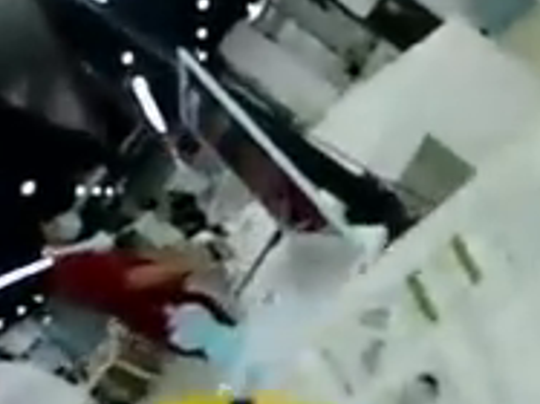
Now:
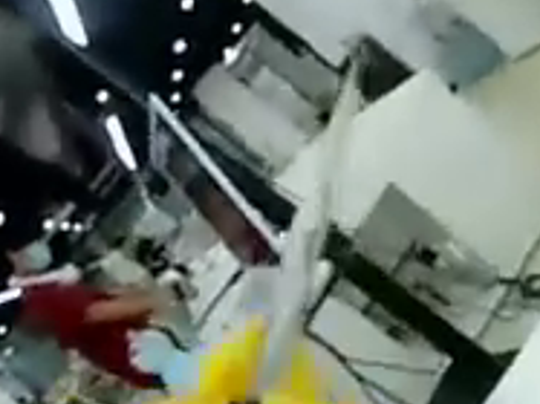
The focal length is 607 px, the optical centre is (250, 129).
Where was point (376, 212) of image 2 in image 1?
[415, 164]
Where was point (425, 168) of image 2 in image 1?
[461, 117]
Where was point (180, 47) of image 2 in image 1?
[203, 4]
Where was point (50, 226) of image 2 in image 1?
[81, 192]
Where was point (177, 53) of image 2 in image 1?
[201, 10]
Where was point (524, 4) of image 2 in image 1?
out of view
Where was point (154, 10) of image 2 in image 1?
out of view
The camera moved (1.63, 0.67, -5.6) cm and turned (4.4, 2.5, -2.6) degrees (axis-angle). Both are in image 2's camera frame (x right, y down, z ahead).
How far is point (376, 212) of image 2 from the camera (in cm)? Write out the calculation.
Match in image 1: (415, 164)
Lens distortion: small
Without the rotation = (415, 164) rotated by (-4.4, -2.5, 2.6) degrees = (385, 217)
Disparity in x = 385 - 376 = 9 px, too small to triangulate
Depth by eye: about 204.3 cm
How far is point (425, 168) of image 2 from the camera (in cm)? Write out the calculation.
Match in image 1: (461, 117)
Lens distortion: too large to triangulate
Depth by eye: about 196.0 cm
